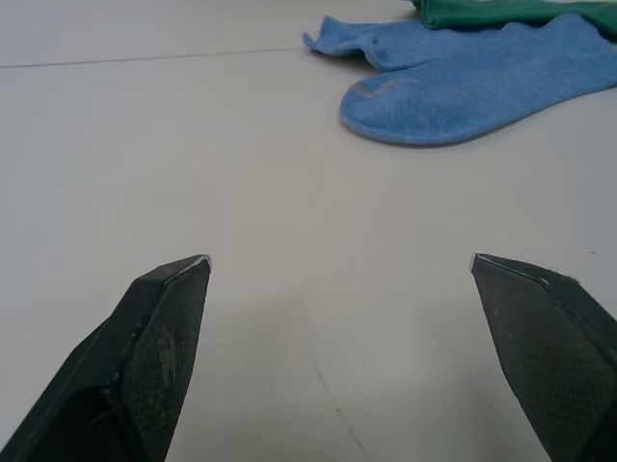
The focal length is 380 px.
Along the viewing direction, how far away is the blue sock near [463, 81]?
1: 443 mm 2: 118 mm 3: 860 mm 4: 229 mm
4

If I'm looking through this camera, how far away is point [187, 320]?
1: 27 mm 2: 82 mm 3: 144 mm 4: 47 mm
2

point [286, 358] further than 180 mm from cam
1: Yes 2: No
2

